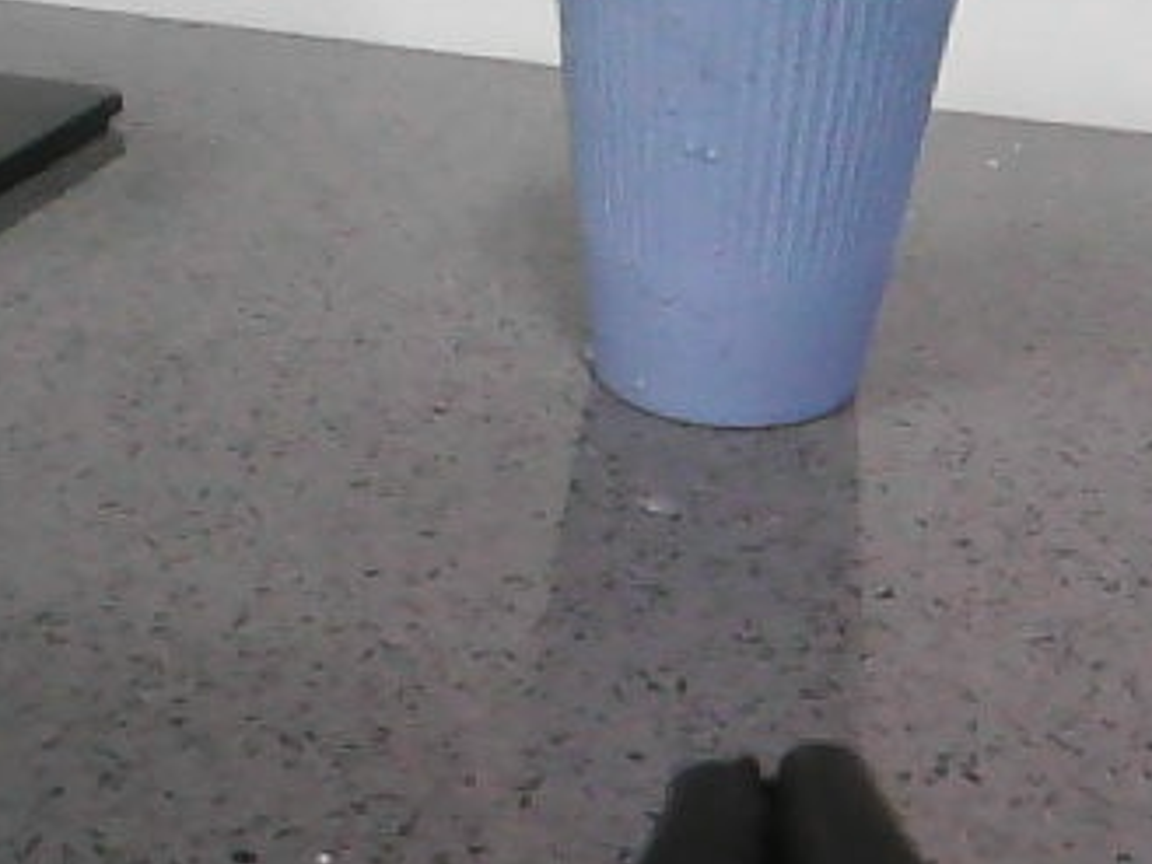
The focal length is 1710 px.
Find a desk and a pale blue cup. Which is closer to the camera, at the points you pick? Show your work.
Desk: at (180, 659), depth ≈ 25.2 cm
Pale blue cup: at (761, 103), depth ≈ 29.4 cm
Depths: 25.2 < 29.4
Answer: desk
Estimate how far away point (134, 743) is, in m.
0.234
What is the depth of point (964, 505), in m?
0.315
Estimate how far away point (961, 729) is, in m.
0.254
